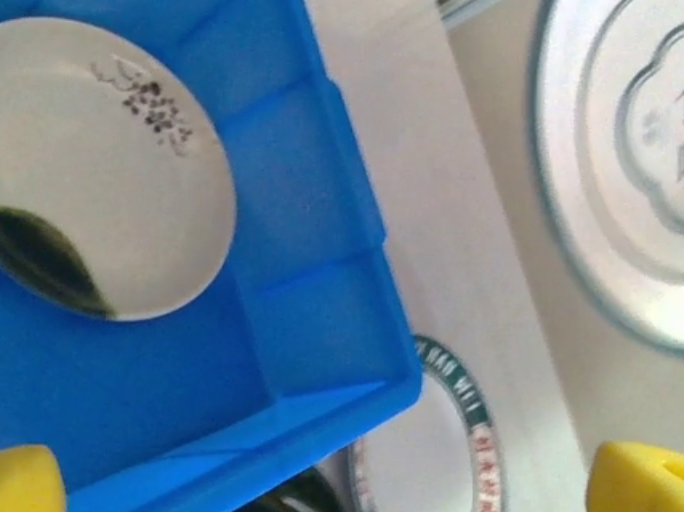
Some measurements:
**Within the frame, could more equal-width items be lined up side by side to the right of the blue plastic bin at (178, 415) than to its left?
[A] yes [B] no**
[A] yes

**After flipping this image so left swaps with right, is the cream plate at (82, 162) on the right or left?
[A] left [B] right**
[B] right

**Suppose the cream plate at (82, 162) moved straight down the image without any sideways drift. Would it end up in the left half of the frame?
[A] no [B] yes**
[B] yes

